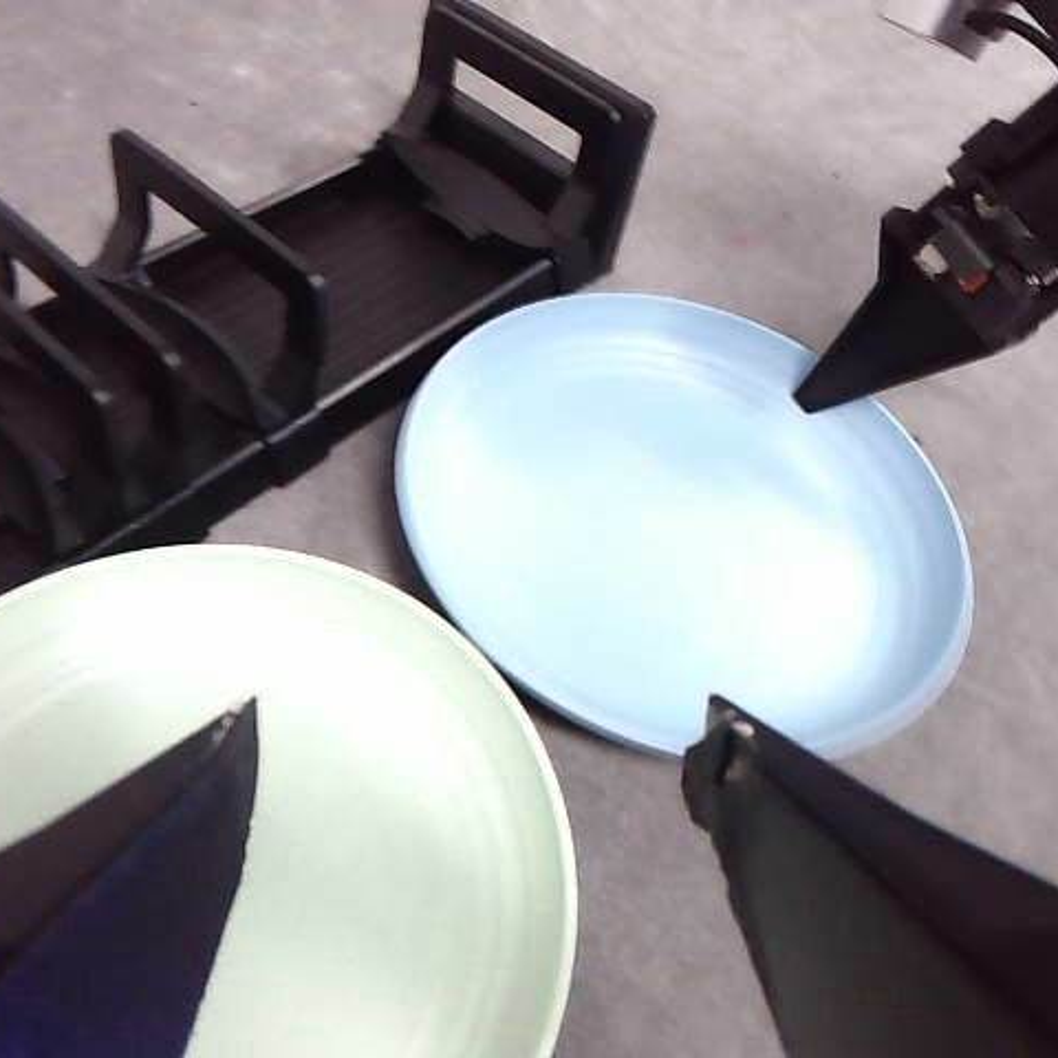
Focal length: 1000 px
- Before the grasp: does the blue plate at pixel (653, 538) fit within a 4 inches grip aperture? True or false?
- false
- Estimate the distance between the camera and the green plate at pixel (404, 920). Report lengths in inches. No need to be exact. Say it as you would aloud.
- eleven inches
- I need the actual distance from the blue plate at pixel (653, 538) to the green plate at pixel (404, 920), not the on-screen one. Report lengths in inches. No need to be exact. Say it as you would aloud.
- six inches
